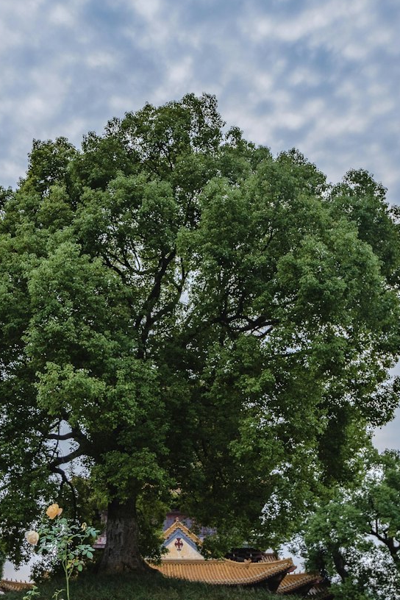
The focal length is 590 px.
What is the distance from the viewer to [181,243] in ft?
39.3

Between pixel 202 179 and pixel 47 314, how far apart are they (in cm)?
521

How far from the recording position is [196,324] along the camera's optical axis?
45.1 feet

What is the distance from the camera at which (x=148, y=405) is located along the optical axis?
1124 cm

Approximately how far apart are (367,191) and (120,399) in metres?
8.10

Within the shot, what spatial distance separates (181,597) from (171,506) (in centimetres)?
432

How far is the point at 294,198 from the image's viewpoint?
1235 centimetres

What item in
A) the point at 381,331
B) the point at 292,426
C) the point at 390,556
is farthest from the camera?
the point at 390,556

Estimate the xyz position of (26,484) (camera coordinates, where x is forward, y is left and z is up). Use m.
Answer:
(11.50, 3.55, -3.79)

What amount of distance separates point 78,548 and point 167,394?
982cm

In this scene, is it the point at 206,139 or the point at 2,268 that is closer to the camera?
the point at 2,268

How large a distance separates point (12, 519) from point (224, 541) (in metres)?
6.26

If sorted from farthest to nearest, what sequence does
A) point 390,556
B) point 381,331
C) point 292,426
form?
point 390,556
point 381,331
point 292,426

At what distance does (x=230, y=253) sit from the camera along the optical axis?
466 inches

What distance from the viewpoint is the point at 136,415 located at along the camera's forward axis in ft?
35.5

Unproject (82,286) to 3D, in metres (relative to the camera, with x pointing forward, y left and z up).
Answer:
(10.96, 2.22, 0.25)

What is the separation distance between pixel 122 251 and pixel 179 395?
370cm

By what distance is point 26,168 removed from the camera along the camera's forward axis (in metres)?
16.0

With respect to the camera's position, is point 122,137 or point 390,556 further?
point 390,556

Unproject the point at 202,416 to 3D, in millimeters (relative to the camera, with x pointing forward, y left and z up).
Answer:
(12855, -44, -2568)

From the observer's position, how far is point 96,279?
37.6ft

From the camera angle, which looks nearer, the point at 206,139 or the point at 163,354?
the point at 163,354

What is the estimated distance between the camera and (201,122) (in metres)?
15.6
